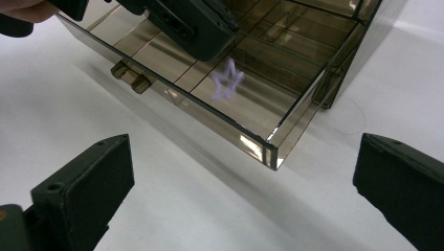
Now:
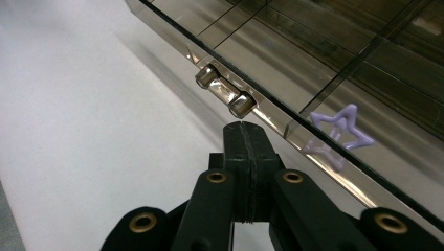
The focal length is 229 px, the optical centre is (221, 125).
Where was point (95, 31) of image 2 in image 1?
[52, 58]
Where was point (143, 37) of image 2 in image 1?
[91, 57]
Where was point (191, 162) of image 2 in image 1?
hidden
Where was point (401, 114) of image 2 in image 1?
[281, 86]
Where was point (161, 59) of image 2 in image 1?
[104, 71]
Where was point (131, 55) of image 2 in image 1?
[80, 72]
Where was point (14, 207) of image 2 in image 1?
out of view
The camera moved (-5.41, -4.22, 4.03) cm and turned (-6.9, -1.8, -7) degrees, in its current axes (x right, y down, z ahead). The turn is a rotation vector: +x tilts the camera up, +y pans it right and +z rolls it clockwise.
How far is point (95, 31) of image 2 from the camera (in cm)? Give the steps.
Match in image 1: (52, 58)
Lens distortion: small
Without the rotation = (52, 58) rotated by (6.9, 1.8, 7) degrees = (66, 8)
Disparity in x = 66 - 95 = -29 px
Pixels from centre = 66 - 221 = -155 px
Depth = (focal length · move right - pixels from centre · move ahead) / disparity = (229 · (-5.41) - (-155) · 4.03) / (-29) = (-1238.89 - (-624.65)) / (-29) = -614.24 / (-29) = 21.2 cm
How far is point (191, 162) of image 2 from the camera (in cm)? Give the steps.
Match in image 1: hidden, so can't triangulate
Estimated depth ≈ 14.2 cm
